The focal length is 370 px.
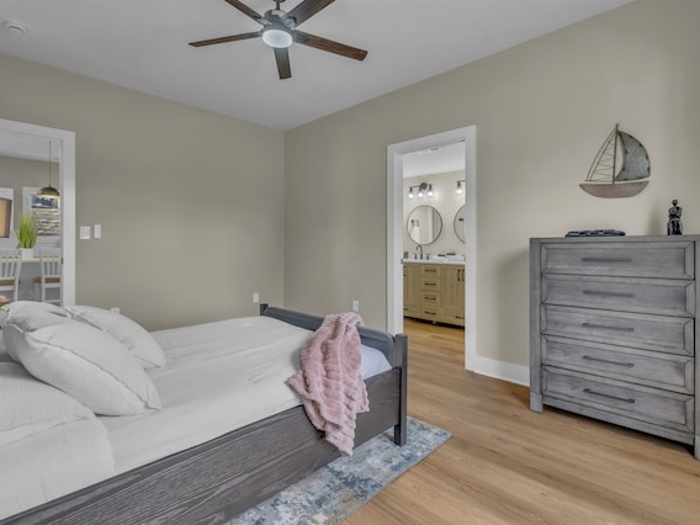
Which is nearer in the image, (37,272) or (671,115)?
(671,115)

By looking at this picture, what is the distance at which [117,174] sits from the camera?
3577 mm

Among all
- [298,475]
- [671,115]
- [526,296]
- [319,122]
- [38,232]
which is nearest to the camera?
[298,475]

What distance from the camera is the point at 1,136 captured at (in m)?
4.60

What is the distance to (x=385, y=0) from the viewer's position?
2398 millimetres

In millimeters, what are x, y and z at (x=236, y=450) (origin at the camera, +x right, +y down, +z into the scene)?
(-405, 665, 1292)

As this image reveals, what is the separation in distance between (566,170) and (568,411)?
5.45 ft

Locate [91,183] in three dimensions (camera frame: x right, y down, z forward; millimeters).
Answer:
(-2449, -755, 3423)

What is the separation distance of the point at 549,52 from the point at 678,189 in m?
1.33

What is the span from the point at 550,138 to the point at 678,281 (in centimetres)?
133

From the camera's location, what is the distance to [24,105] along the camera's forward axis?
9.97ft

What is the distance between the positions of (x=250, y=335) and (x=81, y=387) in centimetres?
109

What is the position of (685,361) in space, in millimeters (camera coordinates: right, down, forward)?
(1736, 513, 1947)

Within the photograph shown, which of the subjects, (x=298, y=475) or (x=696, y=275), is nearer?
(x=298, y=475)

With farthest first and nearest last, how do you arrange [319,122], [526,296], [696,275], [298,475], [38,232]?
1. [38,232]
2. [319,122]
3. [526,296]
4. [696,275]
5. [298,475]

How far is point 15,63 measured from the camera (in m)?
2.99

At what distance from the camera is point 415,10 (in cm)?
250

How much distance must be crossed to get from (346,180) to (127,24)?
2.40 m

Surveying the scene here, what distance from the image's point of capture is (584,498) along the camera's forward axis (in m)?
1.63

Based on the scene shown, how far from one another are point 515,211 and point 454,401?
1.54m

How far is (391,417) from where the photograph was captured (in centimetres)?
194

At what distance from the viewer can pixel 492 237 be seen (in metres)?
3.09

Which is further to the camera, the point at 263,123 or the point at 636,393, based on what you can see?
the point at 263,123
